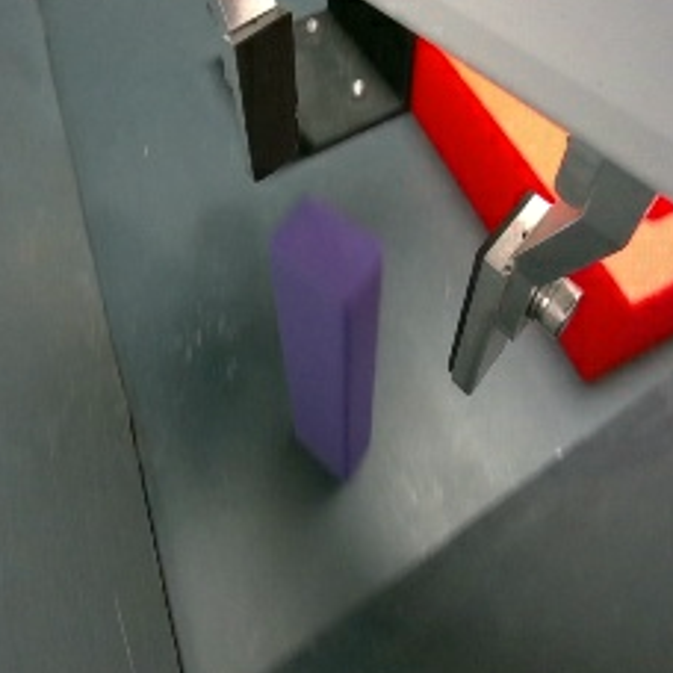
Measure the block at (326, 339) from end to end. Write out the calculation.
True size ~ 9.8 cm
Edges: (326, 205), (326, 467)
Size in the image = 467 - 205 = 262 px
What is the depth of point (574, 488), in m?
0.185
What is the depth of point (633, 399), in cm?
22.8
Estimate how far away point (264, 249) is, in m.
0.277
